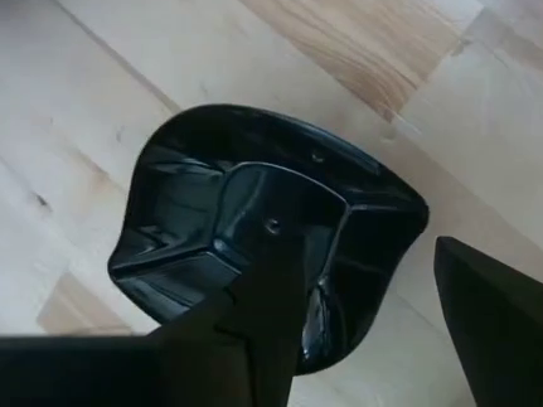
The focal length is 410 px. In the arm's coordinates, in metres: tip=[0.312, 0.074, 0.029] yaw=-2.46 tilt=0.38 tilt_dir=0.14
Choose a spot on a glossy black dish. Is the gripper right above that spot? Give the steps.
Glossy black dish: at (247, 179)
Going straight down, the gripper lands at: (375, 246)
Gap right in the image ~ -0.038 m
Gap up in the image ~ 0.017 m
Image right, in the arm's axes = (cos(yaw), sin(yaw)) = (cos(-2.46), sin(-2.46)) = (-0.777, -0.630)
Image up, in the arm's axes = (-sin(yaw), cos(yaw)) = (0.630, -0.777)
Move = gap right * image right + gap up * image up = -0.038 * (-0.777, -0.630) + 0.017 * (0.630, -0.777) = (0.040, 0.011) m
Target = tip + move = (0.312, 0.074) + (0.040, 0.011) = (0.352, 0.085) m
Distance to move = sqrt(0.040**2 + 0.011**2) = 0.041 m
Lined up (within 0.02 m)? 0.041 >= 0.02, so no
